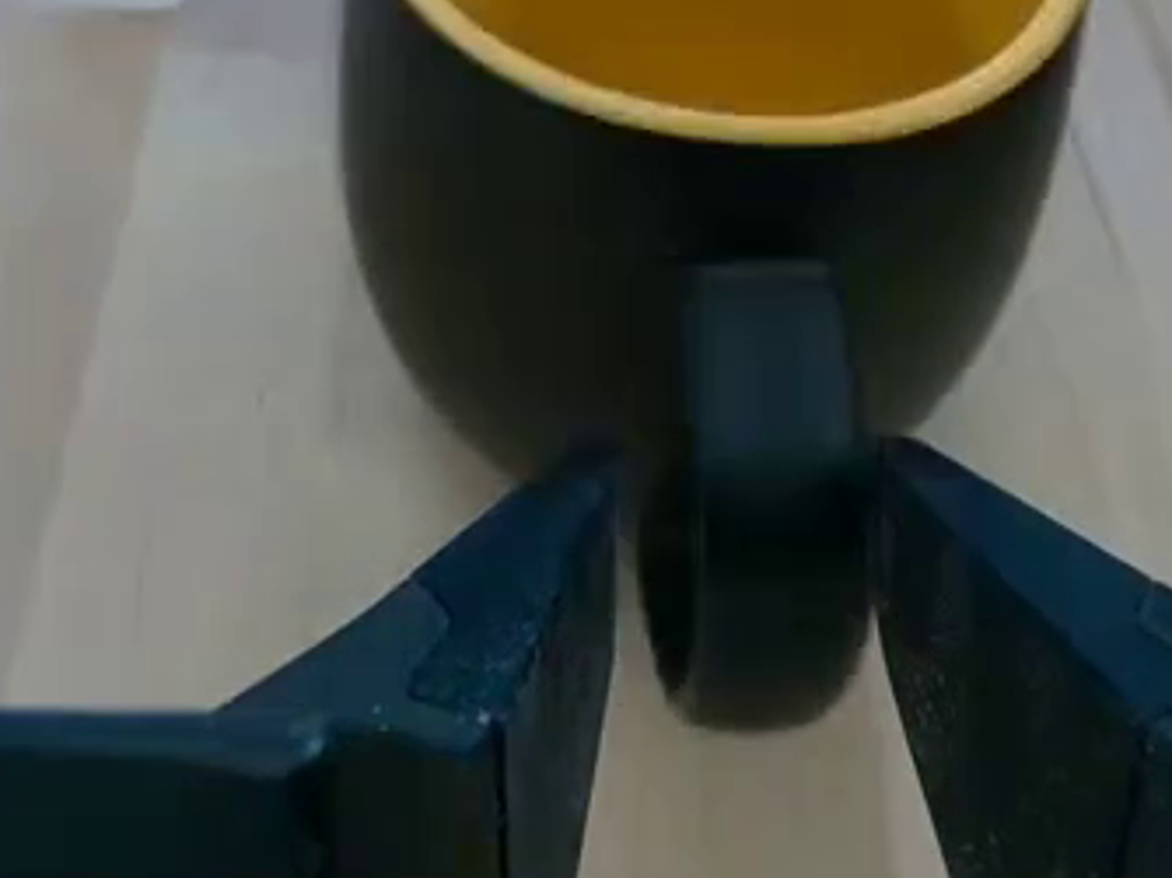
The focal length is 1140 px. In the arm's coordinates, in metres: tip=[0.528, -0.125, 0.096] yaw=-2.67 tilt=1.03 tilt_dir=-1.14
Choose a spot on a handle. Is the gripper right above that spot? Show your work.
Handle: pixel (757, 501)
Where the gripper would land: (737, 478)
Offset right in the picture ≈ 0.001 m
Offset up in the picture ≈ -0.005 m
Picture right, in the arm's axes = (cos(yaw), sin(yaw)) = (cos(-2.67), sin(-2.67)) = (-0.891, -0.454)
Picture up, in the arm's axes = (-sin(yaw), cos(yaw)) = (0.454, -0.891)
Move = offset right × picture right + offset up × picture up = 0.001 × (-0.891, -0.454) + (-0.005) × (0.454, -0.891) = (-0.003, 0.004) m
New position = tip + move = (0.528, -0.125) + (-0.003, 0.004) = (0.525, -0.121) m
Length of the move = √((-0.003)² + 0.004²) = 0.005 m
Lined up (within 0.02 m)? 0.005 < 0.02, so yes
